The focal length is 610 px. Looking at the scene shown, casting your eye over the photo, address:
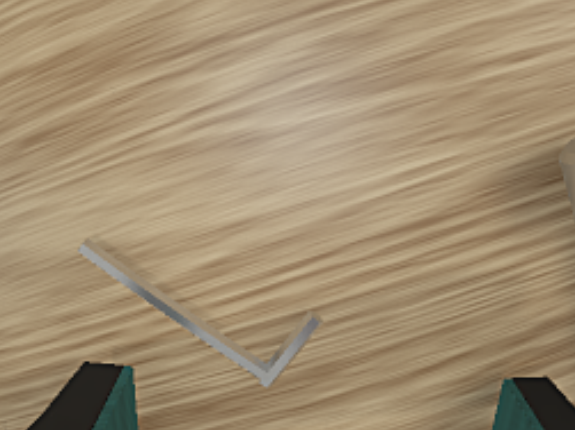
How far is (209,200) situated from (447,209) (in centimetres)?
5.0

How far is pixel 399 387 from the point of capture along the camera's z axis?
13.4 cm

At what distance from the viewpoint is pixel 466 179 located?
124 mm

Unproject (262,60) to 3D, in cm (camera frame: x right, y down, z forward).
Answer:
(-0.5, -3.1, 12.1)

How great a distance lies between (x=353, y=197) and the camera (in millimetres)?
126

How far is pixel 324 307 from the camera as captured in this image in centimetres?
13.1

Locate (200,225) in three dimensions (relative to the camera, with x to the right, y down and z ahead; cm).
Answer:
(-1.8, 0.2, 12.8)

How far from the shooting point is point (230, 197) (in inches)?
5.00

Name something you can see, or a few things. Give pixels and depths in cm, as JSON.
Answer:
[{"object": "hex key", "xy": [202, 328], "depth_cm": 12.9}]

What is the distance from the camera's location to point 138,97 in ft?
0.405

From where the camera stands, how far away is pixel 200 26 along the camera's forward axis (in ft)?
0.394

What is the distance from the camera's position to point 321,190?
0.413 ft
